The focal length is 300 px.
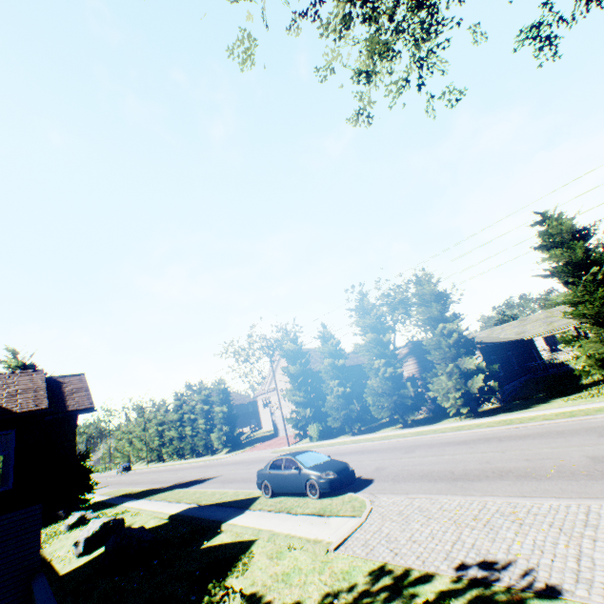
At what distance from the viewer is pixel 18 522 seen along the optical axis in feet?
35.9

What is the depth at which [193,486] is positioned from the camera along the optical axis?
2292 cm

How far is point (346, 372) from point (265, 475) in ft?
54.1

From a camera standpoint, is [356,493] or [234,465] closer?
[356,493]

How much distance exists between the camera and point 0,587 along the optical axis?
33.3ft

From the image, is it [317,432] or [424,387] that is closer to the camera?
[424,387]

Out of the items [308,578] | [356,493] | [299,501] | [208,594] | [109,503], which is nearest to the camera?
[308,578]

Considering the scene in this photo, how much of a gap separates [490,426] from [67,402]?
820 inches

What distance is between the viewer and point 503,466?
10.2 m

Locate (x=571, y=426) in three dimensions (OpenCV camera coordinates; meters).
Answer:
(11.36, 5.29, 12.81)

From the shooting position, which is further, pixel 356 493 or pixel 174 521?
pixel 174 521

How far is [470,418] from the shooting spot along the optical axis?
68.0 feet

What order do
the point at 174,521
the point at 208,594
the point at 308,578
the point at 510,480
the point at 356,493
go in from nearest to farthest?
the point at 308,578 → the point at 208,594 → the point at 510,480 → the point at 356,493 → the point at 174,521

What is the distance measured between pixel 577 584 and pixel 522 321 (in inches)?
1395

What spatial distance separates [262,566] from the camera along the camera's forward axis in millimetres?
7716

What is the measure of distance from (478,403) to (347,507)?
15953 mm

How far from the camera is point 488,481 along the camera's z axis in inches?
363

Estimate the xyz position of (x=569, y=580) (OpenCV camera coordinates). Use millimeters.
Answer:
(4110, 4300, 4660)

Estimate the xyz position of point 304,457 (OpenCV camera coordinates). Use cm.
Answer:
(10, 674, 1309)

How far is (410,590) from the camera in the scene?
17.8 ft

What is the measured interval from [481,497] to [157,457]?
67.6m

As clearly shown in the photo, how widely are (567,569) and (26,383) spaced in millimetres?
18902

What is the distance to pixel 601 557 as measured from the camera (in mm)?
4908
